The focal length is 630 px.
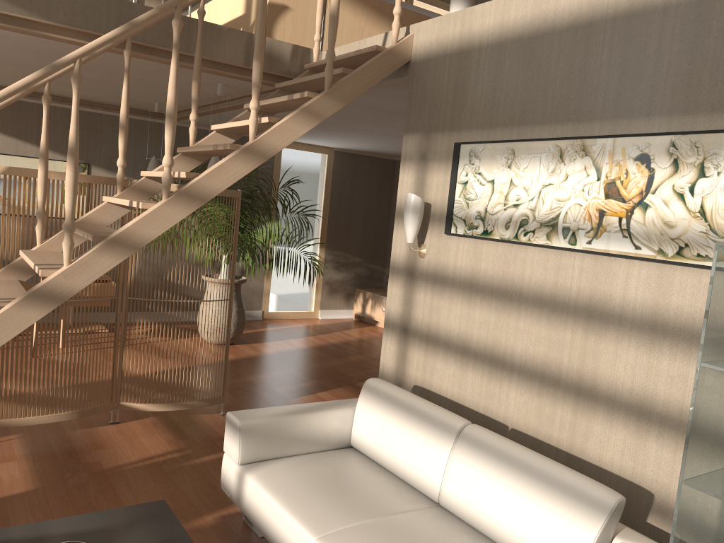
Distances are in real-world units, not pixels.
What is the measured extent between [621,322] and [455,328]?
97cm

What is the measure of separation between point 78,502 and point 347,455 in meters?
1.38

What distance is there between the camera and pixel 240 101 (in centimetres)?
559

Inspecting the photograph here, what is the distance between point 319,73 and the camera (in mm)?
3723

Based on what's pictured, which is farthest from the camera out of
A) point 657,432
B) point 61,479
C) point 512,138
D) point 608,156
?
point 61,479

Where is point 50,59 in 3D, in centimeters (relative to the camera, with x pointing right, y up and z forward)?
(-232, 158, 467)

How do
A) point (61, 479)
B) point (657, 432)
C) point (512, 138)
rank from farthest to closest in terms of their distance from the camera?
point (61, 479) > point (512, 138) > point (657, 432)

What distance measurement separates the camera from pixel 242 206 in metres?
6.81

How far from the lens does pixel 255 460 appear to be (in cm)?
291

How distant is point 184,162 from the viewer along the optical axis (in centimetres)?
395

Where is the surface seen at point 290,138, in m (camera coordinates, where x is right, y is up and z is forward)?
(-0.38, 0.70, 3.32)

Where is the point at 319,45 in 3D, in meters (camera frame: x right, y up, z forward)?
(-0.30, 1.63, 4.53)

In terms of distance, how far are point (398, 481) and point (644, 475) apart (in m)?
1.02

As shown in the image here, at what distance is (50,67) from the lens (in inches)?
105

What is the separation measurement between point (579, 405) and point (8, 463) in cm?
305

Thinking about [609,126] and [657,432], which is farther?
[609,126]

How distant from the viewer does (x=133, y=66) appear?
15.3 feet

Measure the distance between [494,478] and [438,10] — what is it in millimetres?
8347

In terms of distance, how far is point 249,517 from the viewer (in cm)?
275

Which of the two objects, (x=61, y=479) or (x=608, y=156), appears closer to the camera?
(x=608, y=156)

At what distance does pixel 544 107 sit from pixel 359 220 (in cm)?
628

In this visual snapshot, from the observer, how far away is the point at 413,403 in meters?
2.92

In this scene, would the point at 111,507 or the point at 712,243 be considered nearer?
the point at 712,243
